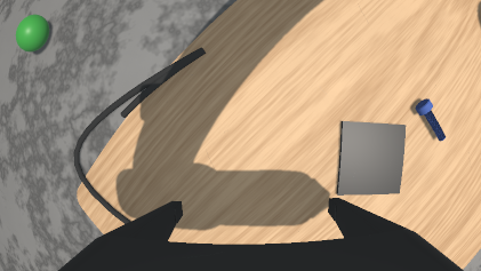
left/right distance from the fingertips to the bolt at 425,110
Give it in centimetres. right 13.5 cm
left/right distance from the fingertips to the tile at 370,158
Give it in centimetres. right 9.0 cm
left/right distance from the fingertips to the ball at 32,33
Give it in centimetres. left 22.8 cm
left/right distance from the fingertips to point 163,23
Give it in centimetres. left 7.8 cm
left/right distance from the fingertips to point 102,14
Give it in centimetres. left 15.0 cm
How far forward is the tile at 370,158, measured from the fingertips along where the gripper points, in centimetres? 0.7 cm
